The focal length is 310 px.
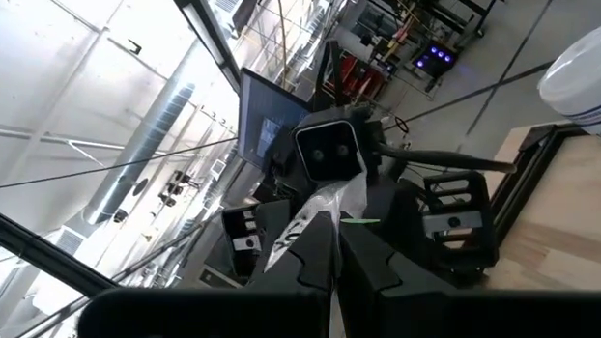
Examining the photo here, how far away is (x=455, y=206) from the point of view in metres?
0.194

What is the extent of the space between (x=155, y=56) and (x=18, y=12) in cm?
140.5

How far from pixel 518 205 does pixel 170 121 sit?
12.016 feet

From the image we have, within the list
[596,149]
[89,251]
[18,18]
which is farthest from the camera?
[89,251]

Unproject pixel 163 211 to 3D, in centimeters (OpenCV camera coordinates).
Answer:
(-199.3, 61.4, 457.3)

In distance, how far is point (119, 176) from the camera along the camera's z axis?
11.116 ft

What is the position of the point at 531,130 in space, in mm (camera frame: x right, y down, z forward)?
(516, -85, 691)

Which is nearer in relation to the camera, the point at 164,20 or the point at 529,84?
the point at 529,84

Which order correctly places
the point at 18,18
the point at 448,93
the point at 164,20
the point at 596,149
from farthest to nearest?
the point at 448,93, the point at 164,20, the point at 18,18, the point at 596,149

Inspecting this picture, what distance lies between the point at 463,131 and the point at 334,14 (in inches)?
112.18

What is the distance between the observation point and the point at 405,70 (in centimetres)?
474.8

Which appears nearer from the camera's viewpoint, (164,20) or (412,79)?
(164,20)

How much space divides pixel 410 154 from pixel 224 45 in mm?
2956

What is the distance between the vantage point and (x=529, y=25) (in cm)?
307.1

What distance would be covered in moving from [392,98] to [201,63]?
9.749ft

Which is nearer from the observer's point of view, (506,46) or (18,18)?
(18,18)

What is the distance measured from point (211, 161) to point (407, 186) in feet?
16.106

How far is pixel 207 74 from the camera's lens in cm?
387.4

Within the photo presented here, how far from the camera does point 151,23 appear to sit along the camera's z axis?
10.051ft

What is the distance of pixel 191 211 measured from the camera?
15.594 feet

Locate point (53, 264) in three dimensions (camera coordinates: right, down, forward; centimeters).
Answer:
(-45.1, 17.4, 57.1)

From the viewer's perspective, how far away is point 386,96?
5.040 m

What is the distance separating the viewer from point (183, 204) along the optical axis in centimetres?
468.8
